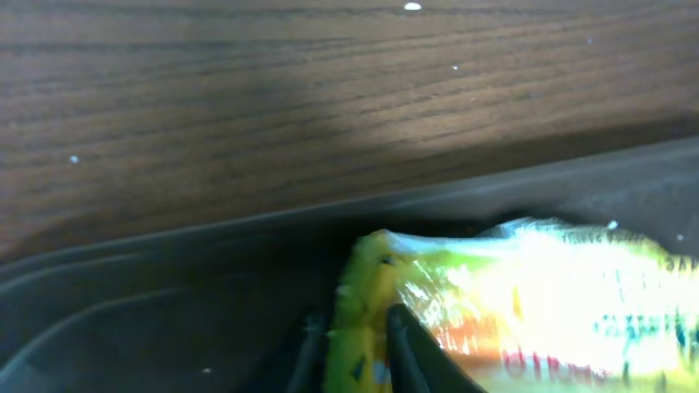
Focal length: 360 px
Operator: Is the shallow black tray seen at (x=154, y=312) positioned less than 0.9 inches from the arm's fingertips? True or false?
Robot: false
